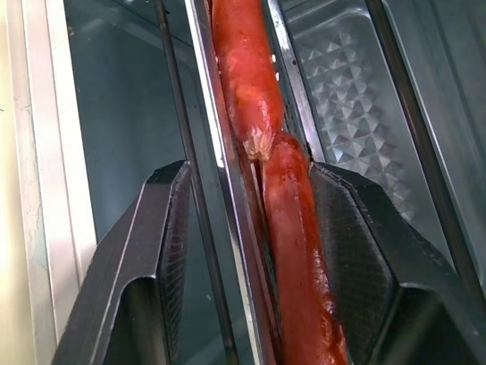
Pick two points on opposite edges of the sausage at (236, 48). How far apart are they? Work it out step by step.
True size ~ 1.8 cm
Endpoints: (216, 53), (267, 42)
Size in the image = sqrt((267 - 216)**2 + (53 - 42)**2) = 52 px
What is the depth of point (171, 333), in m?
0.067
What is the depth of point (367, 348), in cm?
6.6
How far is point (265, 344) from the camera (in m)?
0.085
